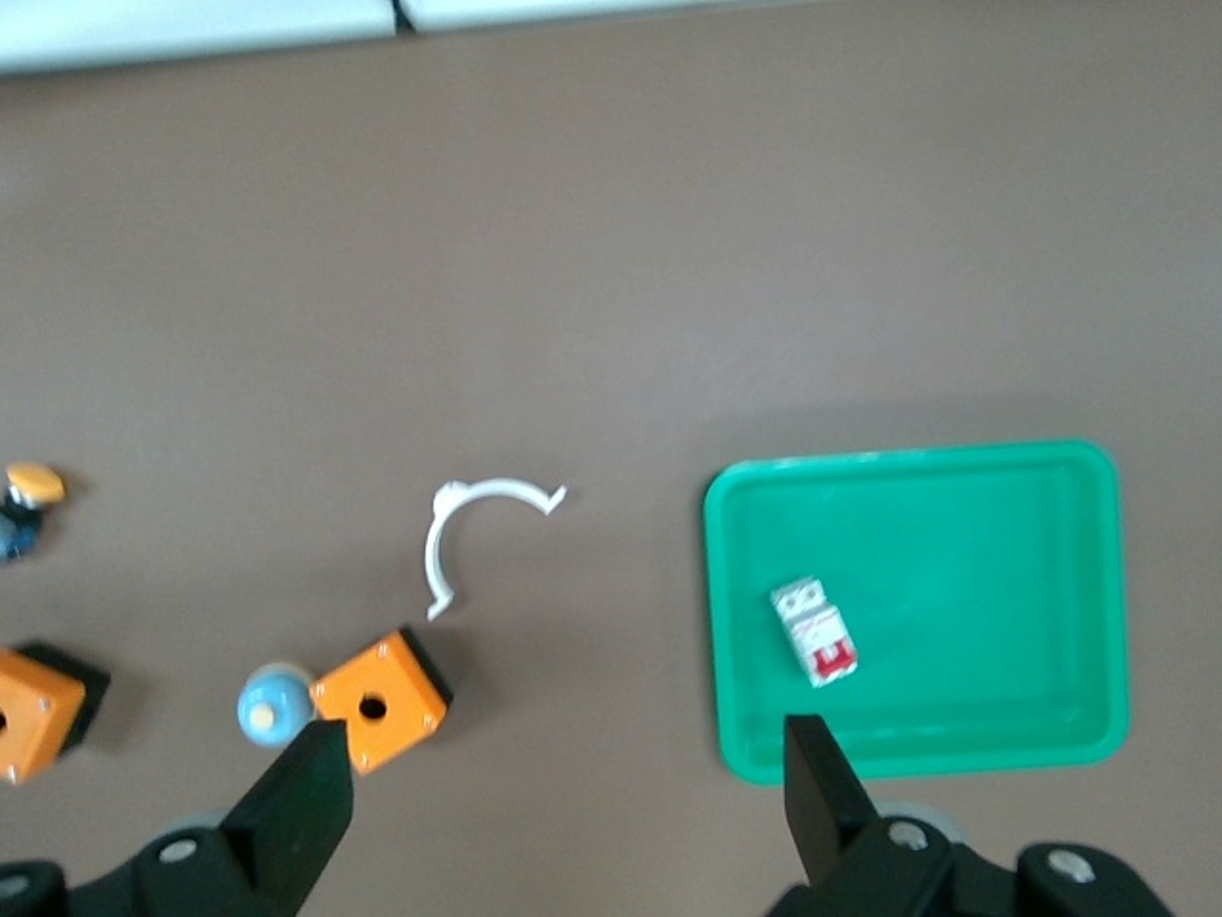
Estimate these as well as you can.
Prompt: What would you say the width of the green tray is?
Response: 33.3 cm

Prompt: What is the depth value of the green tray?
Response: 61.5 cm

